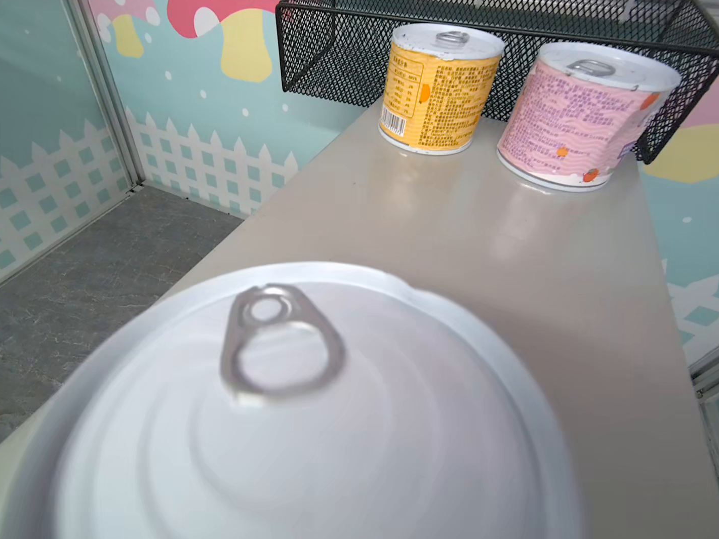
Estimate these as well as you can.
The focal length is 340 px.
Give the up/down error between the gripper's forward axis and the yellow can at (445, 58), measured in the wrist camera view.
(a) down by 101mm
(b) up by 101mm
(b) up by 101mm
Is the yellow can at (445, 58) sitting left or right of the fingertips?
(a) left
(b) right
(b) right
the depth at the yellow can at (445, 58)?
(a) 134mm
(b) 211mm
(b) 211mm
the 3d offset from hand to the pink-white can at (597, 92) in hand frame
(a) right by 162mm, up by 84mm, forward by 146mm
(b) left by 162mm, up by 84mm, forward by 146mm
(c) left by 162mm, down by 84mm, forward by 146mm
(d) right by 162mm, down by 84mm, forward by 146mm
(a) right by 162mm, up by 84mm, forward by 146mm
